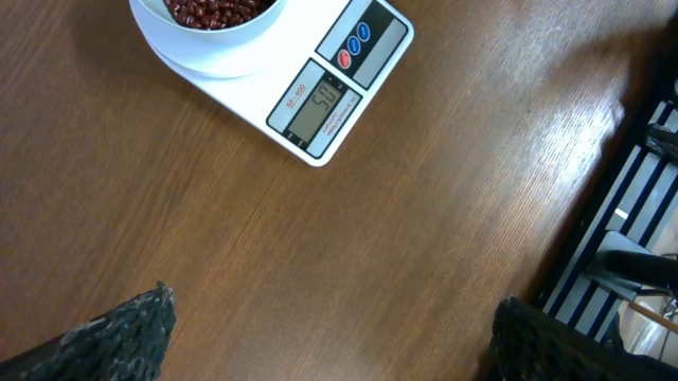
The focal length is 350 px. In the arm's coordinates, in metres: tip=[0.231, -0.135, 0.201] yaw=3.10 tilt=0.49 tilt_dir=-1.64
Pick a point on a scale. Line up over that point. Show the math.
Scale: pixel (298, 79)
Going straight down, the gripper lands at: (333, 237)
Error right in the picture ≈ -0.032 m
Error up in the picture ≈ 0.133 m
Picture right, in the arm's axes = (cos(yaw), sin(yaw)) = (cos(3.10), sin(3.10)) = (-0.999, 0.042)
Picture up, in the arm's axes = (-sin(yaw), cos(yaw)) = (-0.042, -0.999)
Move = error right × picture right + error up × picture up = -0.032 × (-0.999, 0.042) + 0.133 × (-0.042, -0.999) = (0.026, -0.134) m
Goal = tip + move = (0.231, -0.135) + (0.026, -0.134) = (0.257, -0.269) m
Length of the move = √(0.026² + (-0.134)²) = 0.136 m
Lined up before moving (within 0.02 m)? 0.136 ≥ 0.02, so no
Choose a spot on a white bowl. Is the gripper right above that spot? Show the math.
White bowl: pixel (236, 35)
Going straight down, the gripper lands at: (333, 237)
Error right in the picture ≈ -0.069 m
Error up in the picture ≈ 0.144 m
Picture right, in the arm's axes = (cos(yaw), sin(yaw)) = (cos(3.10), sin(3.10)) = (-0.999, 0.042)
Picture up, in the arm's axes = (-sin(yaw), cos(yaw)) = (-0.042, -0.999)
Move = error right × picture right + error up × picture up = -0.069 × (-0.999, 0.042) + 0.144 × (-0.042, -0.999) = (0.063, -0.147) m
Goal = tip + move = (0.231, -0.135) + (0.063, -0.147) = (0.294, -0.282) m
Length of the move = √(0.063² + (-0.147)²) = 0.160 m
Lined up (within 0.02 m)? 0.160 ≥ 0.02, so no
